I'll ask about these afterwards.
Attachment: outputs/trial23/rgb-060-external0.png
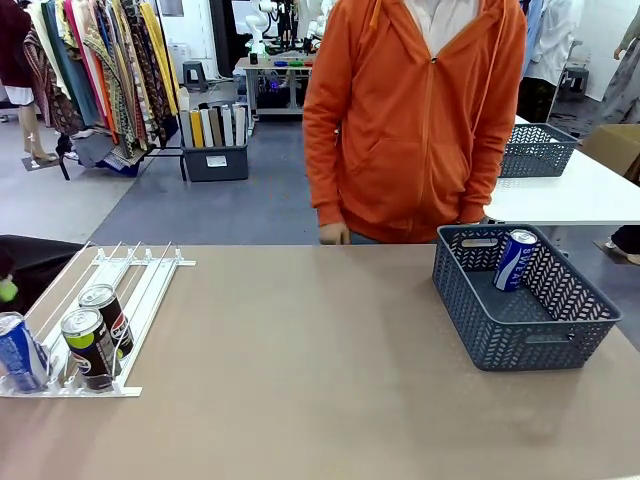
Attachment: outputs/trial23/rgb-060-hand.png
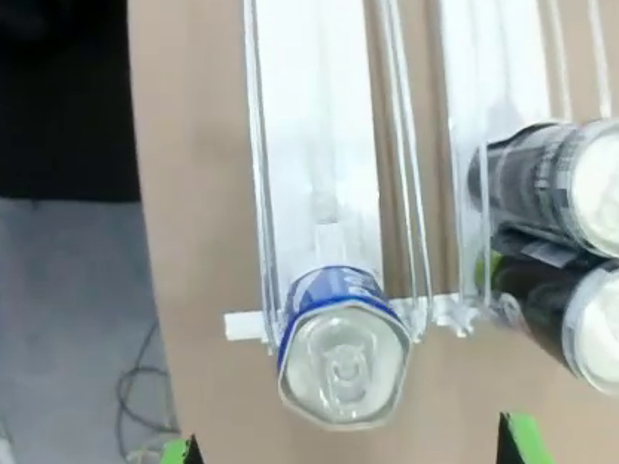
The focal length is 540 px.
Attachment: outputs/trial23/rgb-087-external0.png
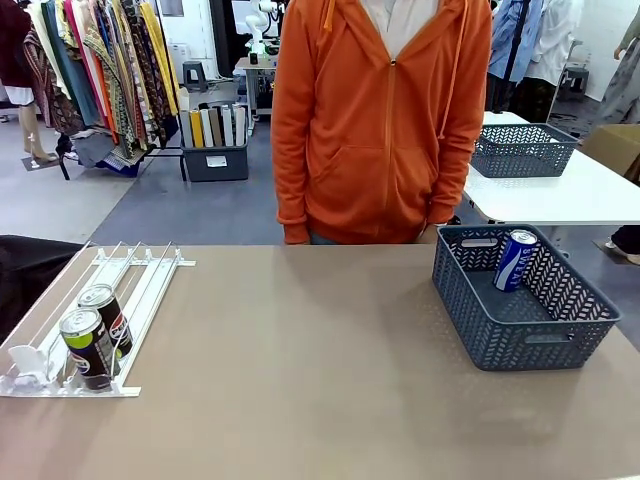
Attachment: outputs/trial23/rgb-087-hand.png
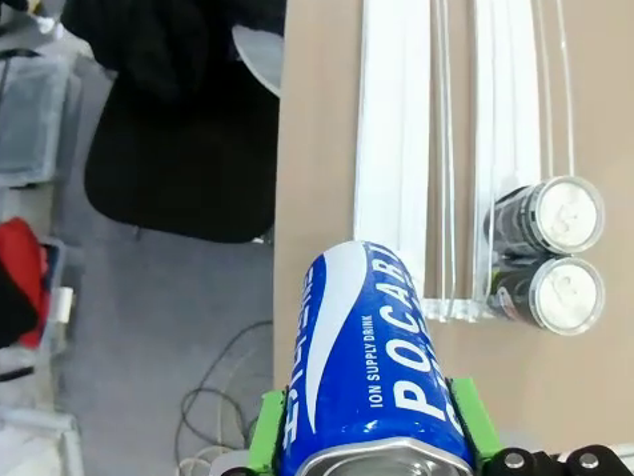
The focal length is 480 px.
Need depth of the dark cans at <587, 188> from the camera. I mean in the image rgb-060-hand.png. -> 187 mm
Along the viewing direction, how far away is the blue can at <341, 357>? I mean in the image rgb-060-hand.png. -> 192 mm
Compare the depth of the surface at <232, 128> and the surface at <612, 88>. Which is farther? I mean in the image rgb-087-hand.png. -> the surface at <232, 128>
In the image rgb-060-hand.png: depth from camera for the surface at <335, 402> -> 193 mm
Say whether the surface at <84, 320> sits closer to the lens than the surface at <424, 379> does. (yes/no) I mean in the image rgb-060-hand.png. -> no
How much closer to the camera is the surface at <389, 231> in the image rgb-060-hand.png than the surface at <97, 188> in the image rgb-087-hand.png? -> 662 mm
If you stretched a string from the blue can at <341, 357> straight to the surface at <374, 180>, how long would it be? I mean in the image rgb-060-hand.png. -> 157 mm
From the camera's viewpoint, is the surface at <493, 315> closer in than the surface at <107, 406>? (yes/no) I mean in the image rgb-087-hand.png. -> yes
